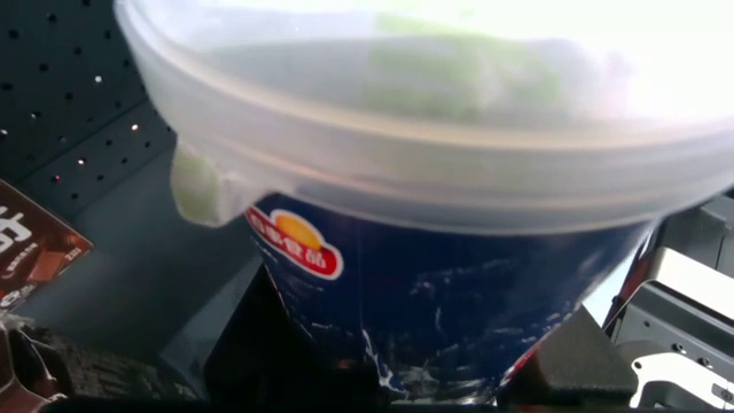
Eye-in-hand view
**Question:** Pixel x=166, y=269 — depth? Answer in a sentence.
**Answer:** From the viewpoint of this photo, pixel x=166, y=269 is 0.298 m away.

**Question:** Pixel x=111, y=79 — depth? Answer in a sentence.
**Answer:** From the viewpoint of this photo, pixel x=111, y=79 is 0.299 m away.

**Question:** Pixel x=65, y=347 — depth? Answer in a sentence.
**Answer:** From the viewpoint of this photo, pixel x=65, y=347 is 0.145 m away.

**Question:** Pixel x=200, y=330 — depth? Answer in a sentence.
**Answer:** From the viewpoint of this photo, pixel x=200, y=330 is 0.272 m away.

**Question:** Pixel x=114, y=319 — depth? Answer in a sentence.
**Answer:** From the viewpoint of this photo, pixel x=114, y=319 is 0.276 m away.

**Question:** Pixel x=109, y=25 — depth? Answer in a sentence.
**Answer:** From the viewpoint of this photo, pixel x=109, y=25 is 0.280 m away.

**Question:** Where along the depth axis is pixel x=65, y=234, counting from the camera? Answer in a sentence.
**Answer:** The camera depth at pixel x=65, y=234 is 0.284 m.

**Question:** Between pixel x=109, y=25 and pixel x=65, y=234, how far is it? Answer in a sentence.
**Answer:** The estimated distance from pixel x=109, y=25 to pixel x=65, y=234 is 0.162 m.

